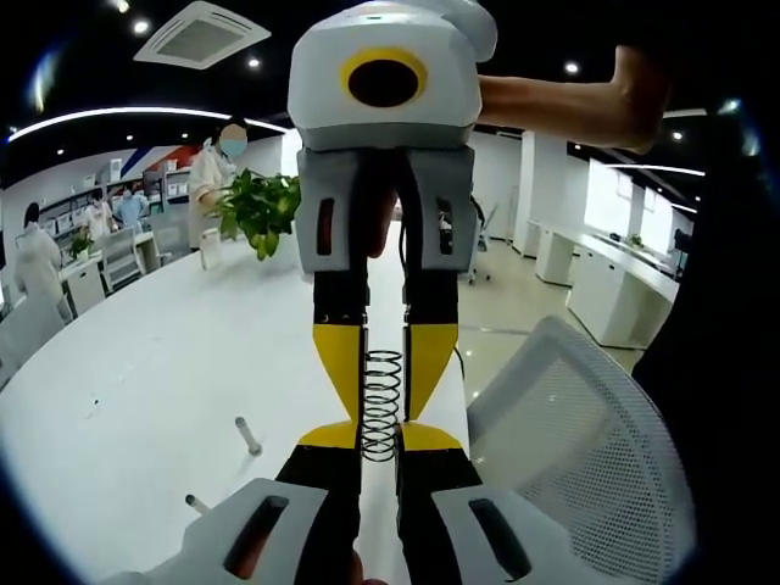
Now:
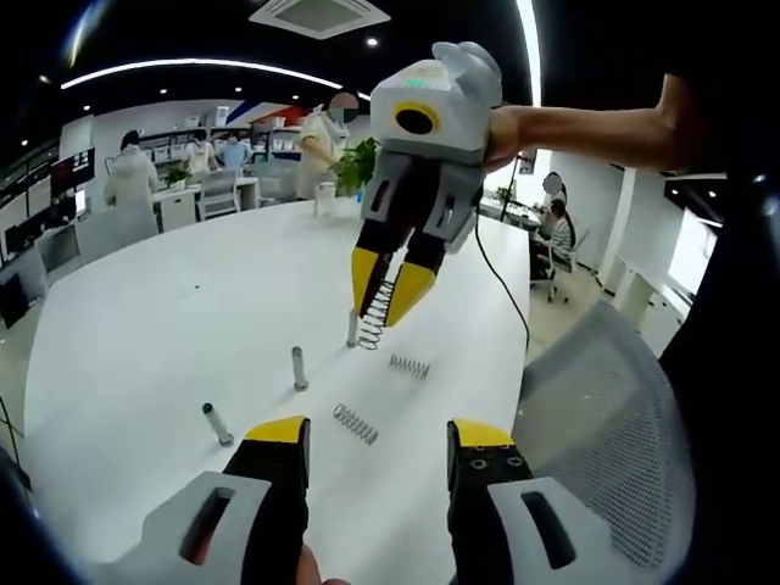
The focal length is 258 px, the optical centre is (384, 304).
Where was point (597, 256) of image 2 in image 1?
[509, 226]
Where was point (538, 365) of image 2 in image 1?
[484, 403]
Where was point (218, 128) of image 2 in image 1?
[114, 184]
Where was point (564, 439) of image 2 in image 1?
[538, 484]
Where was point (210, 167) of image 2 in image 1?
[109, 229]
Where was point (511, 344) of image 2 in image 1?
[444, 382]
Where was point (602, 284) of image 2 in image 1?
[520, 251]
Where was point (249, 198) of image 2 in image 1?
[150, 255]
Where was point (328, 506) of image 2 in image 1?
out of view
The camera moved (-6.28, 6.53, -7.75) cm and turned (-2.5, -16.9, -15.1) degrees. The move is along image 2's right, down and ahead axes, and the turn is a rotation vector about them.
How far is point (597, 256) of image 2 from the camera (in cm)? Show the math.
Match in image 1: (509, 226)
Lens distortion: too large to triangulate
Estimated depth ≈ 399.3 cm
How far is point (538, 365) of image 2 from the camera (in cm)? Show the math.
Match in image 1: (484, 403)
Lens distortion: too large to triangulate
Estimated depth ≈ 34.4 cm
